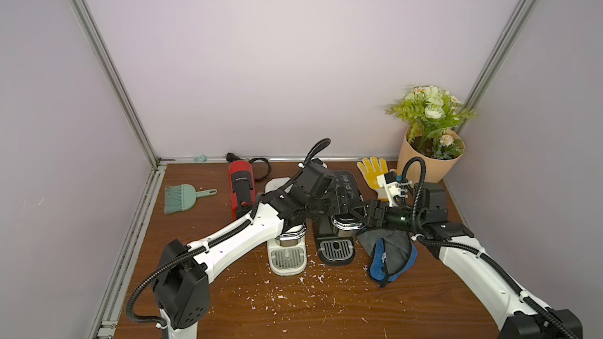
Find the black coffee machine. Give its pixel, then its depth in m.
(339, 226), 0.770 m
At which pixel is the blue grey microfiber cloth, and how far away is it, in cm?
(392, 253), 92.9 cm
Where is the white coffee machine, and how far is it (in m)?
(286, 256), 0.939 m
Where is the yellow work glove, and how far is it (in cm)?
(371, 169), 119.9 cm
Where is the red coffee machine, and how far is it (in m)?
(242, 178), 0.913 m
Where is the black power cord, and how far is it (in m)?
(229, 157), 1.252 m
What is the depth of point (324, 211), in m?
0.72
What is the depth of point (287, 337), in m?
0.81
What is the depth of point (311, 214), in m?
0.62
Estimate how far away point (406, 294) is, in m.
0.89
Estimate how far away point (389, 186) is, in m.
0.76
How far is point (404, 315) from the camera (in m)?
0.84
